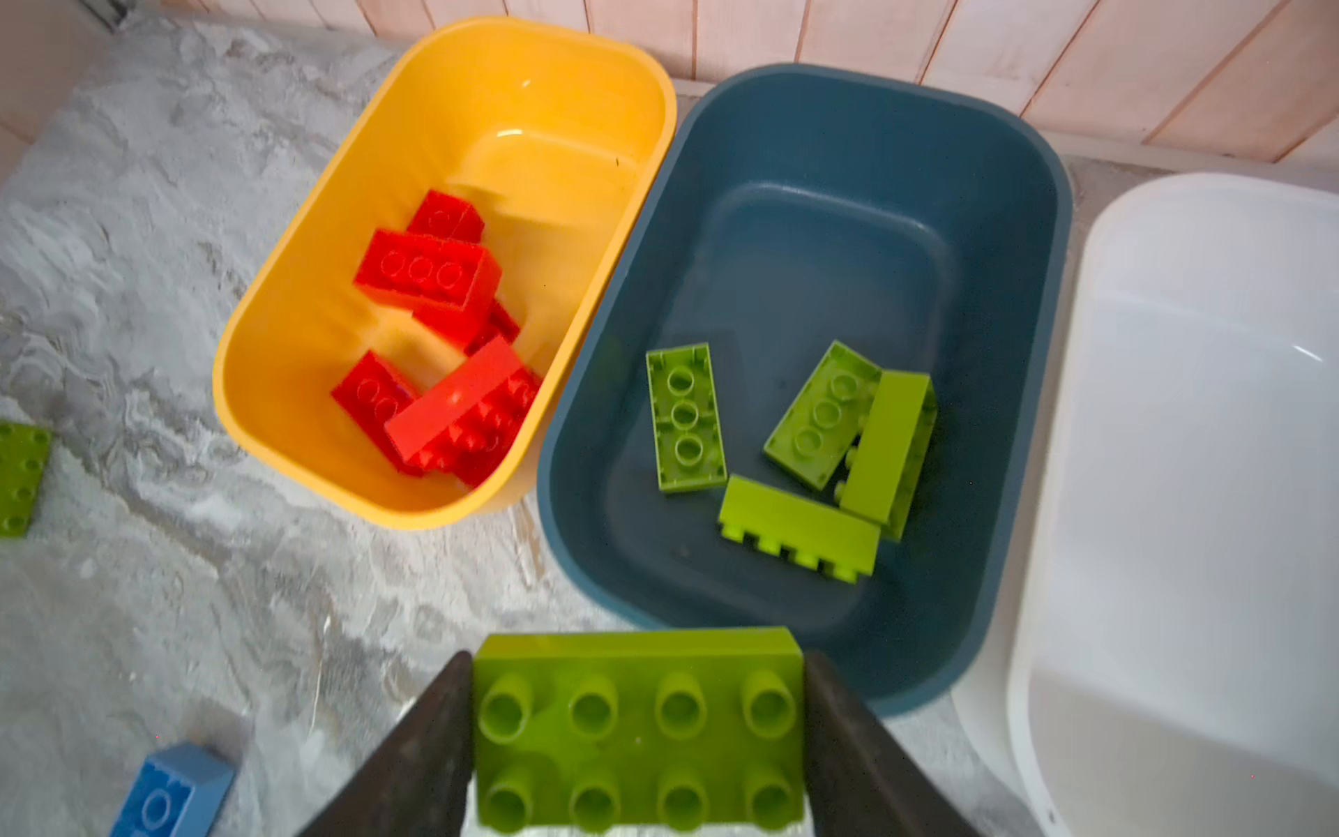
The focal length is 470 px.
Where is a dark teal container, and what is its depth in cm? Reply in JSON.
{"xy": [858, 210], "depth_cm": 26.9}
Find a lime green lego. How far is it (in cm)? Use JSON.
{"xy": [685, 420], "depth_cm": 23.3}
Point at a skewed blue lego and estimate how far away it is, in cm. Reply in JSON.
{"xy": [174, 800], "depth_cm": 21.1}
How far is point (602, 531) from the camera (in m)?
0.224
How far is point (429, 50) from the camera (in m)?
0.258
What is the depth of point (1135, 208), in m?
0.187
